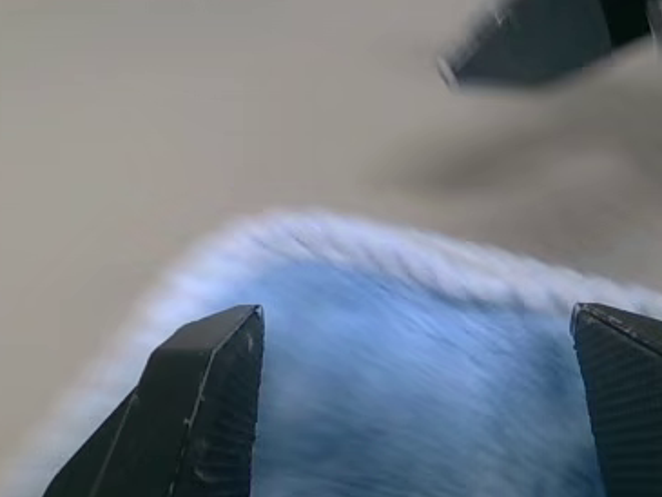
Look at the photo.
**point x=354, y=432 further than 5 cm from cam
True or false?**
True

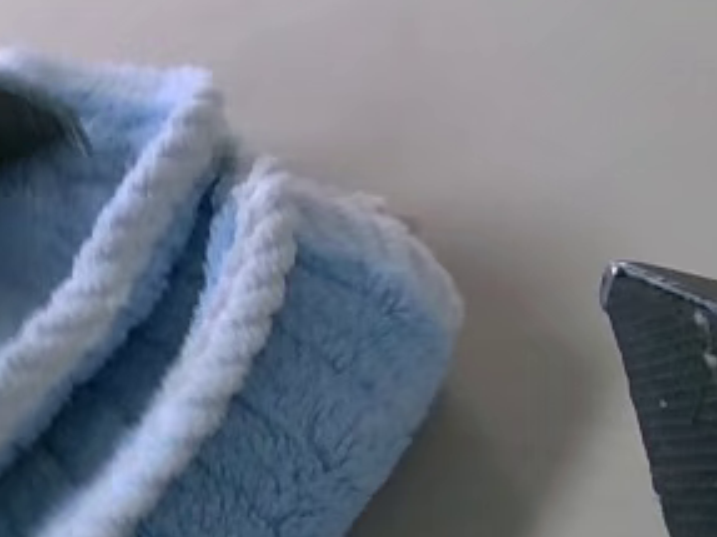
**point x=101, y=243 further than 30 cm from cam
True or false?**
False

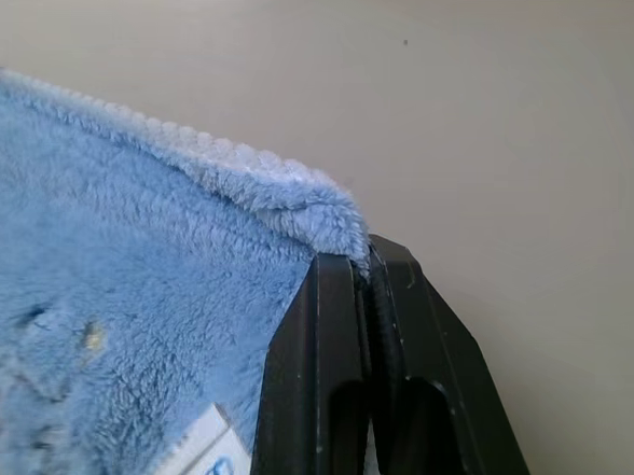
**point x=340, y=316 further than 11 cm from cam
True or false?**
False

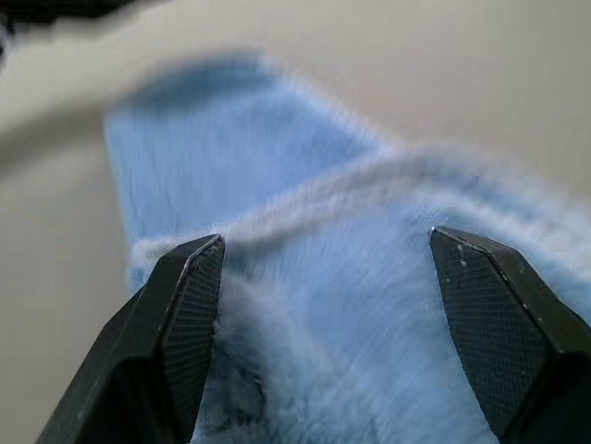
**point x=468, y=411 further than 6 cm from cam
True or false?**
True

